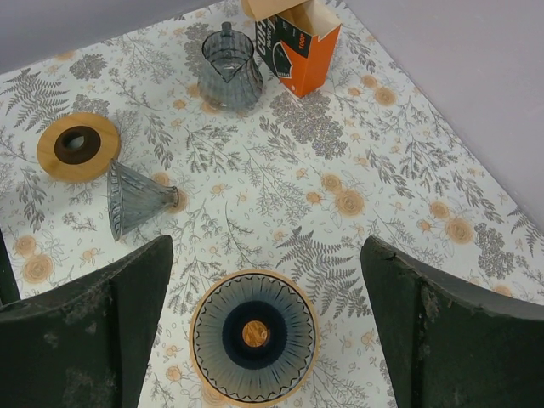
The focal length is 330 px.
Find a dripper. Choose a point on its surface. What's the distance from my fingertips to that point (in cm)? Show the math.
Where the fingertips would meet: pixel (265, 244), depth ≈ 14.9 cm
Dripper: pixel (254, 337), depth ≈ 32.0 cm
Forward = object depth - fingertip depth = 32.0 - 14.9 = 17.1 cm
Right of the fingertips ≈ -1.3 cm
Down from the fingertips ≈ 11.0 cm
Total distance = sqrt(forward^2 + right^2 + down^2) = sqrt(17.1^2 + (-1.3)^2 + 11.0^2) = 20.4 cm
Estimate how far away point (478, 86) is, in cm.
50.4
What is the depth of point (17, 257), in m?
0.45
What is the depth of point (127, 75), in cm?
57.4
